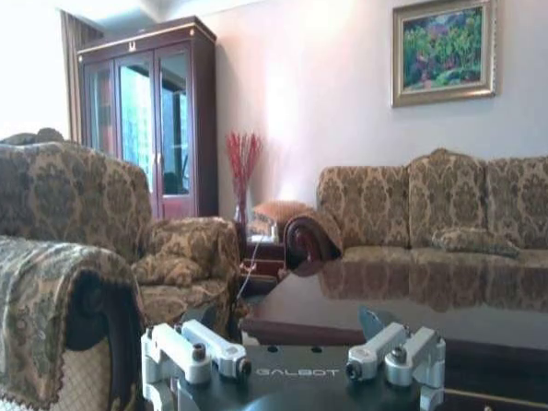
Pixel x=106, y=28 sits 3.6m from the camera.
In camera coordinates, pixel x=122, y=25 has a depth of 3.5m.
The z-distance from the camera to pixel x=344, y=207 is 2.5m.
